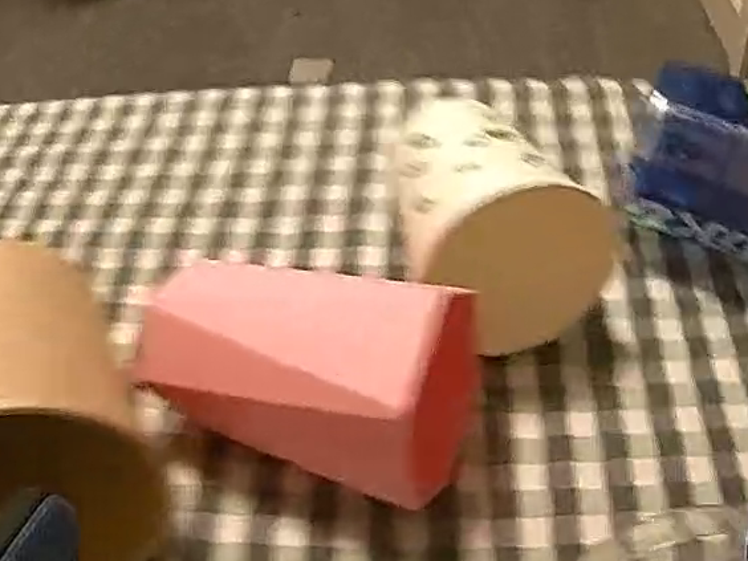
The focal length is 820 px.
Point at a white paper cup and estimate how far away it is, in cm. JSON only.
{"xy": [496, 222], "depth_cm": 25.2}
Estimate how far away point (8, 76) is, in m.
1.484
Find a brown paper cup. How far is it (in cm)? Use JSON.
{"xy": [11, 389], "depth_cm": 18.2}
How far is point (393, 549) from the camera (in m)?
0.237
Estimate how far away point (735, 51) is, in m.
1.323
